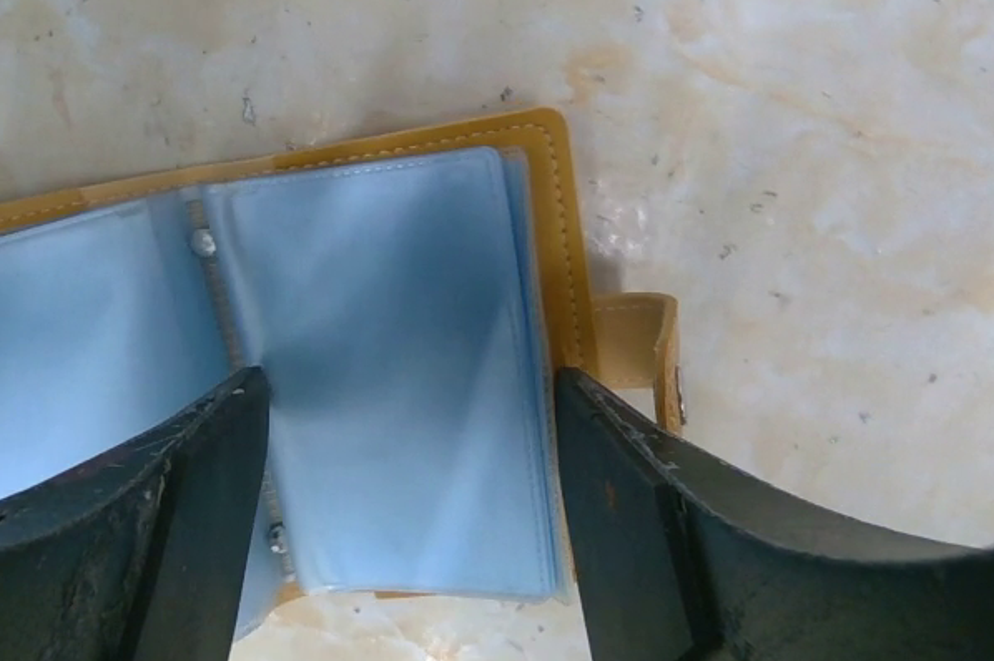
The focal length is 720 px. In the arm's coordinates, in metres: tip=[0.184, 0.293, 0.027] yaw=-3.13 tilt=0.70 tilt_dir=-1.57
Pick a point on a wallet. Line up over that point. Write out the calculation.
Wallet: pixel (363, 264)
Going straight down, the gripper lands at: (410, 381)
Gap right in the picture ≈ -0.010 m
Gap up in the picture ≈ 0.024 m
Picture right, in the arm's axes = (cos(yaw), sin(yaw)) = (cos(-3.13), sin(-3.13)) = (-1.000, -0.012)
Picture up, in the arm's axes = (-sin(yaw), cos(yaw)) = (0.012, -1.000)
Move = gap right × picture right + gap up × picture up = -0.010 × (-1.000, -0.012) + 0.024 × (0.012, -1.000) = (0.010, -0.024) m
Goal = tip + move = (0.184, 0.293) + (0.010, -0.024) = (0.194, 0.269) m
Length of the move = √(0.010² + (-0.024)²) = 0.026 m
Already lined up (within 0.02 m)? 0.026 ≥ 0.02, so no
